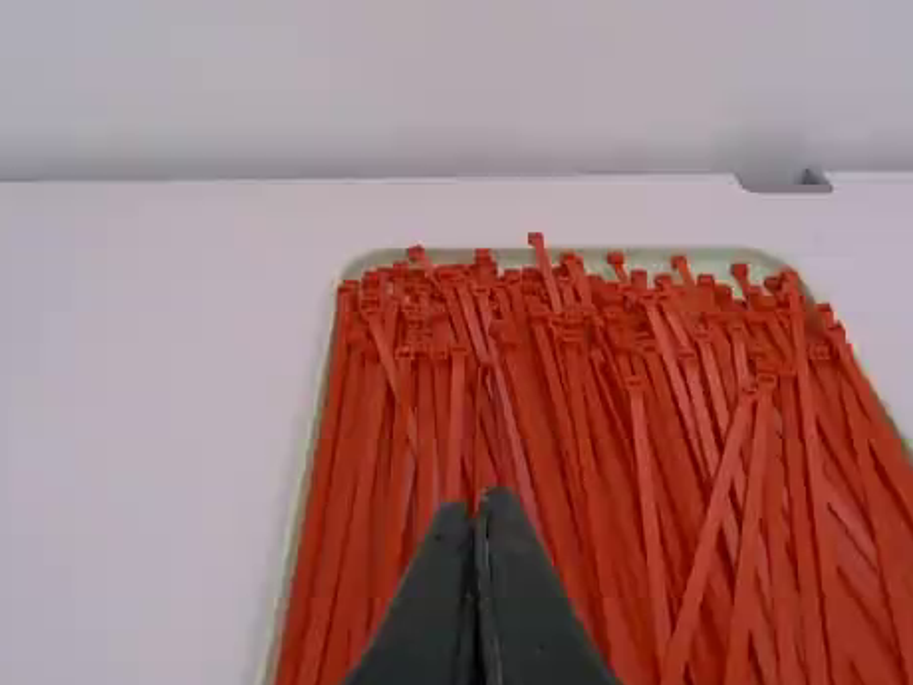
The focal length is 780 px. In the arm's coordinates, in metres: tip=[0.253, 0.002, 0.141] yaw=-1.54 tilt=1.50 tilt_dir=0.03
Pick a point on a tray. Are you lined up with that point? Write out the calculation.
Tray: pixel (769, 263)
Where the gripper would land if lowered vertically: below the image
Offset right in the image ≈ 0.176 m
Offset up in the image ≈ 0.330 m
Image right, in the arm's axes = (cos(yaw), sin(yaw)) = (cos(-1.54), sin(-1.54)) = (0.031, -1.000)
Image up, in the arm's axes = (-sin(yaw), cos(yaw)) = (1.000, 0.031)
Move = offset right × image right + offset up × image up = 0.176 × (0.031, -1.000) + 0.330 × (1.000, 0.031) = (0.335, -0.166) m
Goal = tip + move = (0.253, 0.002) + (0.335, -0.166) = (0.588, -0.164) m
Distance to move = √(0.335² + (-0.166)²) = 0.374 m
Lined up (within 0.02 m)? 0.374 ≥ 0.02, so no
